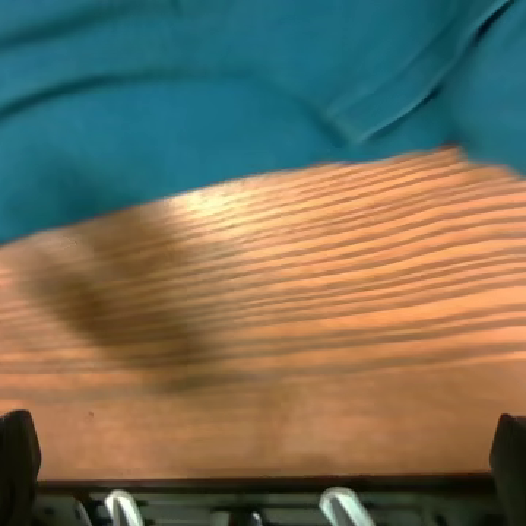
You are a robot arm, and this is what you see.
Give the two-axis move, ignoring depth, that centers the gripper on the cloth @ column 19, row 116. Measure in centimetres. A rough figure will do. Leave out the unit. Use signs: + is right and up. -19, 2
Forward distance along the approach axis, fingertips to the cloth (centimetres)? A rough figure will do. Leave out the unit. 29
